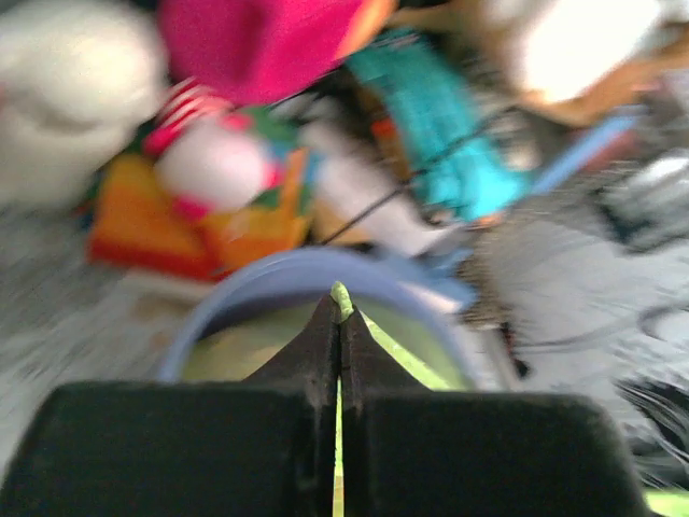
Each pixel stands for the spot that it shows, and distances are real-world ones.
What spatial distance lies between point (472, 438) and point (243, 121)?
581mm

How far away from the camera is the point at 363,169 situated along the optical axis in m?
0.66

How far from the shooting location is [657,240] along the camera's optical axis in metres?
0.73

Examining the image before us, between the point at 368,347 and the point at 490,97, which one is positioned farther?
the point at 490,97

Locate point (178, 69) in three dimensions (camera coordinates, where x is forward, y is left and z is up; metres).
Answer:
(0.448, 0.179, 0.212)

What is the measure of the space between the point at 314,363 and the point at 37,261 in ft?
1.48

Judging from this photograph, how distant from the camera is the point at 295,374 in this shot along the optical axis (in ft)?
0.28

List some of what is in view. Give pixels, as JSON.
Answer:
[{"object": "green strip", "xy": [341, 296]}]

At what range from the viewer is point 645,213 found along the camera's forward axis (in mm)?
714

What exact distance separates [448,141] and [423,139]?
0.03 metres

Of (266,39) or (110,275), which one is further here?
(110,275)

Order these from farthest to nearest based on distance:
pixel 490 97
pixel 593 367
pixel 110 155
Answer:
1. pixel 593 367
2. pixel 490 97
3. pixel 110 155

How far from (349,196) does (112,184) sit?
0.34m

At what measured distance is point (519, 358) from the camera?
36.00 inches

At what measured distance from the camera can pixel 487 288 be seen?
836mm

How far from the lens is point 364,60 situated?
54.3 centimetres

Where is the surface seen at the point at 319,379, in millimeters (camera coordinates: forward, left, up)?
(81, 5, -22)

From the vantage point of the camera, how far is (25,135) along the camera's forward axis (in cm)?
36.7
